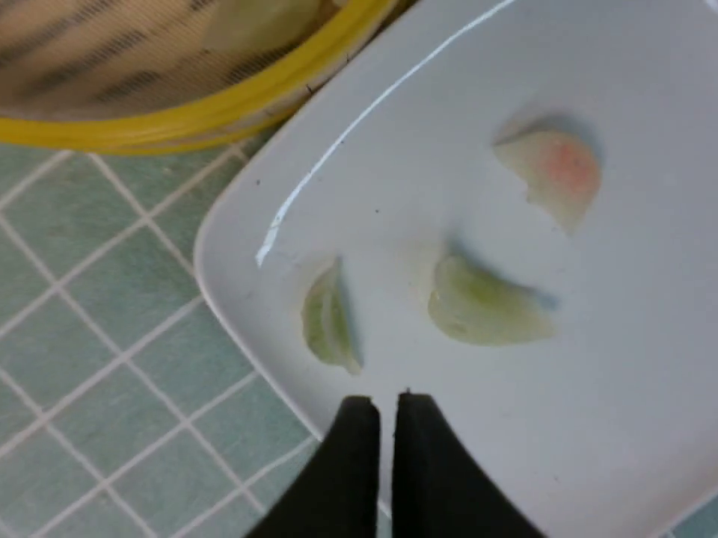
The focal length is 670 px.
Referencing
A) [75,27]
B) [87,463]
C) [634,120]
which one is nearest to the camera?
[75,27]

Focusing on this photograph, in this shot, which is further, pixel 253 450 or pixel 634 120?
pixel 253 450

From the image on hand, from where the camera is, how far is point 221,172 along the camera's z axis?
27.7 cm

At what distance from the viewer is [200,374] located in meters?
0.292

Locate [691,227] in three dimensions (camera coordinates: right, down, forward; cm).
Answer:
(14.0, -1.7, 28.3)

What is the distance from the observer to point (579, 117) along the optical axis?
0.891ft

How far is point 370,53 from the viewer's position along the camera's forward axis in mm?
250

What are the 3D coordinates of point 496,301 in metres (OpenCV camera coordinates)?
(0.058, 0.014, 0.283)

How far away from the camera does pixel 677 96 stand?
27.1cm

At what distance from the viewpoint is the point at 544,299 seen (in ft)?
0.941

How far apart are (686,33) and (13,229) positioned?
28.0 centimetres

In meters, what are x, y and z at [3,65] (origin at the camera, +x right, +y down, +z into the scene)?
(-0.120, -0.069, 0.232)

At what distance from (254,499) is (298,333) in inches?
3.23

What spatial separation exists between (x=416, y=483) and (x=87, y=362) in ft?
0.777

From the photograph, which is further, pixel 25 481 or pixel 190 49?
pixel 25 481

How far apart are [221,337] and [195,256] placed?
0.153ft

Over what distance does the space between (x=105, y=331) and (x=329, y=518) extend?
0.235 metres

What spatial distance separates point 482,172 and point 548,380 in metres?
0.096

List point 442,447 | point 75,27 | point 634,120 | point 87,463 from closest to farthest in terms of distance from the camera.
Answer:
1. point 442,447
2. point 75,27
3. point 634,120
4. point 87,463

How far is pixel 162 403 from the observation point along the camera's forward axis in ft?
0.967

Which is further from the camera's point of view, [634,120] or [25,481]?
[25,481]

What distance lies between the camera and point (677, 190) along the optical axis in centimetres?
28.0

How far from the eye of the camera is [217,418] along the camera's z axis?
29.6 cm
